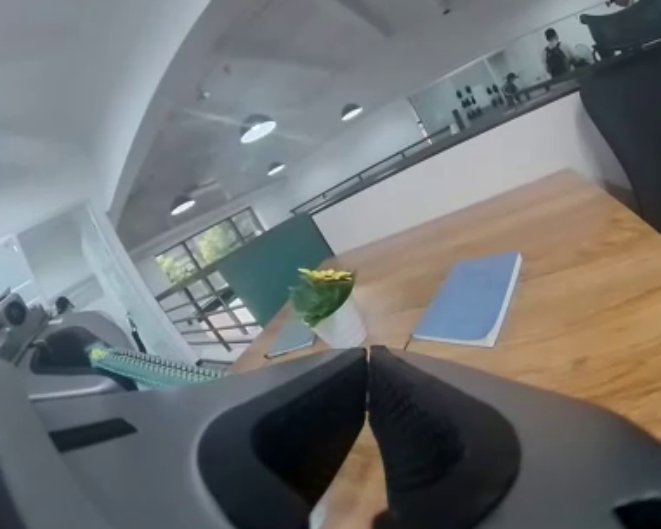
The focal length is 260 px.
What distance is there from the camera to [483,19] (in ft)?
10.101

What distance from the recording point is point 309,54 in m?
3.587

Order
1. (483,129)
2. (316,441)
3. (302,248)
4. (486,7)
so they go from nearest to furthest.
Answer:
(316,441) < (483,129) < (302,248) < (486,7)

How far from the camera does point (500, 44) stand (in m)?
3.195

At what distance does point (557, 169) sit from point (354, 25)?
464.5 cm

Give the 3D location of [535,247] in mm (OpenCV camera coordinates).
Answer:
(386, -21, 409)

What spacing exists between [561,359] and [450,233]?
0.501 metres

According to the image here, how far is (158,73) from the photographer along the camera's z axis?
1.238m

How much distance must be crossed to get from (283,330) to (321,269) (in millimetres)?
381

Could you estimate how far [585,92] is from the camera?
1.247ft

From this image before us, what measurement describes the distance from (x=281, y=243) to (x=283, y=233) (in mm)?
56

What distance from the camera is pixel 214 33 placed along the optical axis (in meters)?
1.096

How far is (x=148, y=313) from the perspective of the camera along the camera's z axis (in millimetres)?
2804

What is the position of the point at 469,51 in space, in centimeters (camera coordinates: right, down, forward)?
(258.1, -405.1, 354.3)

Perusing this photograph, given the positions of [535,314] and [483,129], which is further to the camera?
[483,129]

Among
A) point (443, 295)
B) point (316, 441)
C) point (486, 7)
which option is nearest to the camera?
point (316, 441)

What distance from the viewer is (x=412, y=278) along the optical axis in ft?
1.998

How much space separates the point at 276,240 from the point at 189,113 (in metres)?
3.238

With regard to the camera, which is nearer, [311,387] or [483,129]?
[311,387]

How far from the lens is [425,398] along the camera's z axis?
0.077m

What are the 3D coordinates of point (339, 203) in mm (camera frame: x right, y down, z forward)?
(31, -237, 1011)

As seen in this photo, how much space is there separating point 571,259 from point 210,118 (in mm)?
4378

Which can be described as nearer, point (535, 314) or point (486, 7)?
point (535, 314)
